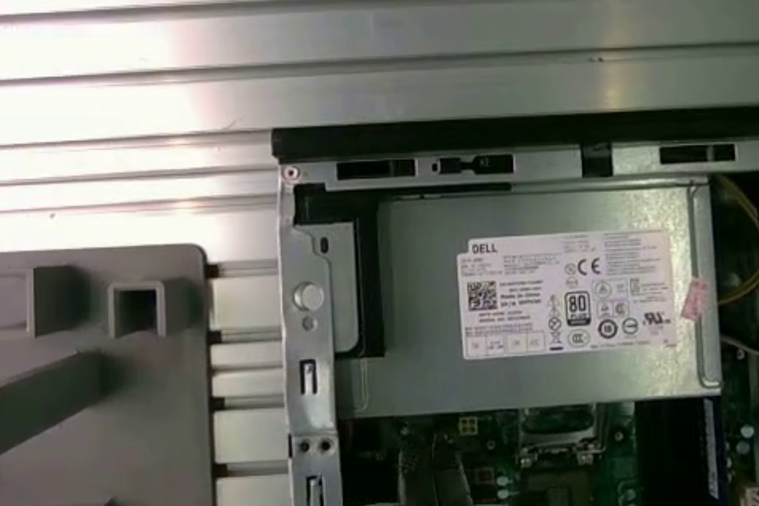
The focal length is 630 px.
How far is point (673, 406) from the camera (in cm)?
36.2
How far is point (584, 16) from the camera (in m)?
0.39
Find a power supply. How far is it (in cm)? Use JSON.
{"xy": [554, 315], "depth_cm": 22.4}
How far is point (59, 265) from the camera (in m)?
0.36
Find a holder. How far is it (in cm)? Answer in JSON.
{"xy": [45, 379], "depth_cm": 30.9}
